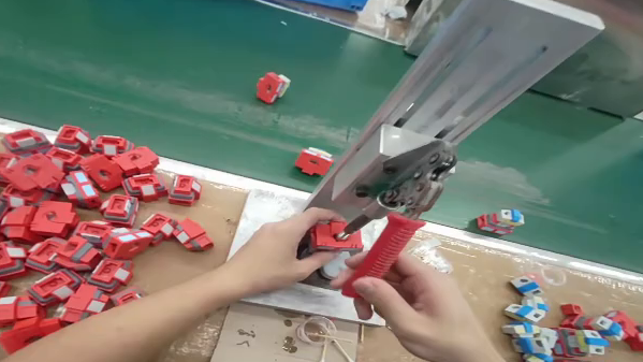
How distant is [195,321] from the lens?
0.784 ft

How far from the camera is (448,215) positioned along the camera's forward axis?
580 millimetres

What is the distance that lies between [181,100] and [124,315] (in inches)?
18.18

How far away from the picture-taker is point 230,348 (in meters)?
0.29

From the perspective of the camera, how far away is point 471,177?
643 millimetres

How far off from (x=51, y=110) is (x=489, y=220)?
0.67 m

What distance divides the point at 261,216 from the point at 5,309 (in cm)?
28.2

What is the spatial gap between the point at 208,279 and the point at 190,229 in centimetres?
11.2

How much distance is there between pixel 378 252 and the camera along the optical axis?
233mm

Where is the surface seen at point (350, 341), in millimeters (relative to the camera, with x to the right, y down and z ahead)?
(37, 234, 339)

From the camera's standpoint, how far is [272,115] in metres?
0.60

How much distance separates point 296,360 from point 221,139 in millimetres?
418

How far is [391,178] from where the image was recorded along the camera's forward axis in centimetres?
27.6

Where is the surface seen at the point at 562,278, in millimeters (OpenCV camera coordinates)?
(333, 183, 497)

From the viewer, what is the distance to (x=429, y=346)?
208mm

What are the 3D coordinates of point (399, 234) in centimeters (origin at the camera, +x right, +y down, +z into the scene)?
(5.1, 4.7, 22.6)

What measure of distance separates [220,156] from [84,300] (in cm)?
33.1

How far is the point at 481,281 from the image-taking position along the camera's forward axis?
476mm
